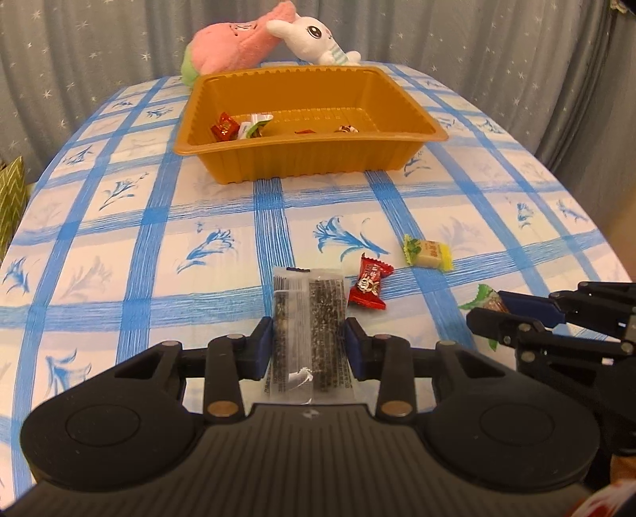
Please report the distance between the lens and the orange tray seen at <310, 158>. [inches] About 11.1 inches
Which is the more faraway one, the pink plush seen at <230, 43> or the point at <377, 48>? The point at <377, 48>
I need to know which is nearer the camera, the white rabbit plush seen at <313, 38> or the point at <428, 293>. The point at <428, 293>
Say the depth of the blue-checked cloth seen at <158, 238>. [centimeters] About 24.4 centimeters
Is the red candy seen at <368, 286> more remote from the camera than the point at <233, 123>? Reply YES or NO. NO
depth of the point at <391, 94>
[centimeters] About 34.5 centimeters
